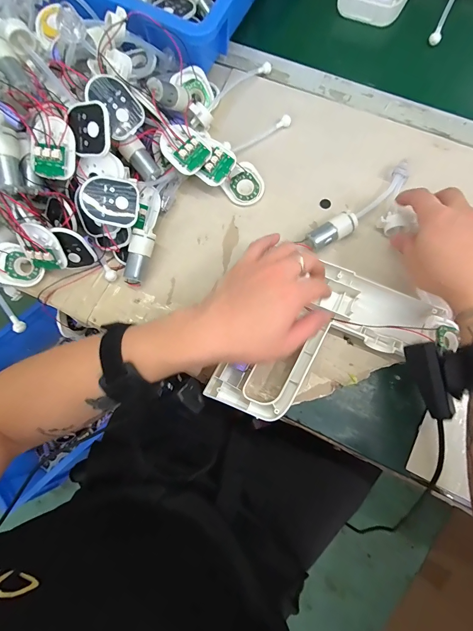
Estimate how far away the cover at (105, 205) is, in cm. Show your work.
Endpoints: (78, 199), (139, 199)
Actual span ≈ 6.6 cm
Span in pixels = 139 − 78 = 61 px
Focal length ≈ 330 px
Depth = focal length × actual span / span in pixels = 330 × 6.6 / 61 = 35.7 cm
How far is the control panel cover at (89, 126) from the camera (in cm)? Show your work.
Endpoints: (89, 101), (89, 157)
Actual span ≈ 5.5 cm
Span in pixels = 157 − 101 = 56 px
Depth = focal length × actual span / span in pixels = 330 × 5.5 / 56 = 32.4 cm
